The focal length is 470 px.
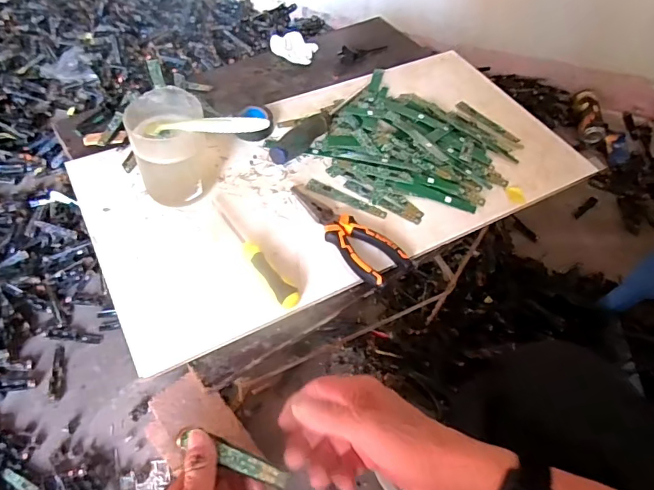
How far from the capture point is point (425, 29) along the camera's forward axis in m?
1.334

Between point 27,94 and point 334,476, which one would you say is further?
point 27,94

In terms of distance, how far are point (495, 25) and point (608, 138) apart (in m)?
0.422

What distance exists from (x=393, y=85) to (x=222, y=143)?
0.264 m

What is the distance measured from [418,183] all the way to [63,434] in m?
0.695

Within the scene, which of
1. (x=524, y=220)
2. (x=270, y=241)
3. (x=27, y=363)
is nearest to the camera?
(x=270, y=241)

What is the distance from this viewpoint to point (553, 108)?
4.102ft

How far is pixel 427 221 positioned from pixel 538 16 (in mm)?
1023

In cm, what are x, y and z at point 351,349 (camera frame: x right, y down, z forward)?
(4.6, 19.8, 88.8)

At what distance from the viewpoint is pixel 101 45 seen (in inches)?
50.41

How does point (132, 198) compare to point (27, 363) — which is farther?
point (27, 363)

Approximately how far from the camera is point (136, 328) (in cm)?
42.1

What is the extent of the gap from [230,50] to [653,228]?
1.135 meters

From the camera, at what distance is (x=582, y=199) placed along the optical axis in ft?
3.640

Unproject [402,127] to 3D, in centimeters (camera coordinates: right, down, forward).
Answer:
(9.5, -14.9, 59.8)

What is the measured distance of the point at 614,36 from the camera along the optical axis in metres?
1.217

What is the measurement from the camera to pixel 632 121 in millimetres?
1218

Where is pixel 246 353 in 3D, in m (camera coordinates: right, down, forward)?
(-0.075, 0.101, 0.432)

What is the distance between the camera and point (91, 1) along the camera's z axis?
135.3 centimetres

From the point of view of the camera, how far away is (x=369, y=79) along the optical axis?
0.658 meters

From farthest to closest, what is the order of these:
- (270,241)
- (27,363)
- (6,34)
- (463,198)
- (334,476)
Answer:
(6,34), (27,363), (463,198), (270,241), (334,476)

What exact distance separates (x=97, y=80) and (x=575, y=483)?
1365mm

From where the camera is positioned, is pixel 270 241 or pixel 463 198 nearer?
pixel 270 241
